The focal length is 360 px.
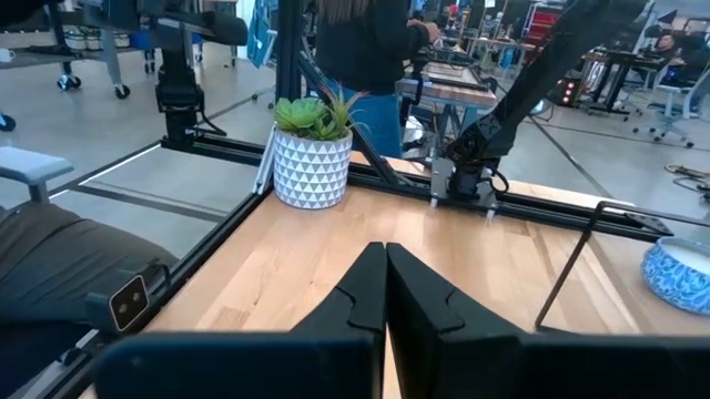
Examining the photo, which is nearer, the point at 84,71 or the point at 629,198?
the point at 629,198

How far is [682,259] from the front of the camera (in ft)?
0.883

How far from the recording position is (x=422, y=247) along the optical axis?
559 mm

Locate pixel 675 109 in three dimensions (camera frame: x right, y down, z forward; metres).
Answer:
(4.068, -1.119, 4.516)

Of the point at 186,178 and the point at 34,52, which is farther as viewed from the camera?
the point at 34,52

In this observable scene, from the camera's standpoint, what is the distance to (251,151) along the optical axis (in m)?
0.772

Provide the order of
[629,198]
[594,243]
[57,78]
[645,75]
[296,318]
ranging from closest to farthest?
[594,243] < [296,318] < [629,198] < [57,78] < [645,75]

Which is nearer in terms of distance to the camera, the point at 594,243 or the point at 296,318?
the point at 594,243

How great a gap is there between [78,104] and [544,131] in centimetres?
487.5

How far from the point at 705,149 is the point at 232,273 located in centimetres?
574.9

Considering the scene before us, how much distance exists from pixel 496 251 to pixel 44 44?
4614 millimetres

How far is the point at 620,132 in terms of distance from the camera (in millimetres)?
4511

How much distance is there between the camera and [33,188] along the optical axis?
2.542 feet

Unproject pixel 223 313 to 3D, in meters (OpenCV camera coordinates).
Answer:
(-0.146, 0.130, 0.403)

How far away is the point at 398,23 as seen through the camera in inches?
46.32

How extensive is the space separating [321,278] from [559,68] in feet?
1.438

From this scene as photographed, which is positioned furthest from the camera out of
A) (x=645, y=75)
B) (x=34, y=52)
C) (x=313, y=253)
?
(x=645, y=75)

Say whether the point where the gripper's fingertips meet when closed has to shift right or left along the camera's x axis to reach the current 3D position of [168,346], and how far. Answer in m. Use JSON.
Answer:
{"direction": "left", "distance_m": 0.028}

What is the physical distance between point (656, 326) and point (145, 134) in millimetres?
3267

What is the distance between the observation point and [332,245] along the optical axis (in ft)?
1.765

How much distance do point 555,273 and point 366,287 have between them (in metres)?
0.564

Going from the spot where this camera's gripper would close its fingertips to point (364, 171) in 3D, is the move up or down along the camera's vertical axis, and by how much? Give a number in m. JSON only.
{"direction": "up", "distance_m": 0.073}

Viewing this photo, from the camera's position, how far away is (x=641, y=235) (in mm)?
650

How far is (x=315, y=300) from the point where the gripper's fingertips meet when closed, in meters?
0.349

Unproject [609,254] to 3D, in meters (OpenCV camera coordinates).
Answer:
(0.237, 0.053, 0.330)

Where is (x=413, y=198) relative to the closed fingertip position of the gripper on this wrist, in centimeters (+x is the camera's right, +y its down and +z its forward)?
(10.5, -1.6, 58.9)

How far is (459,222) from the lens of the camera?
64.1 centimetres
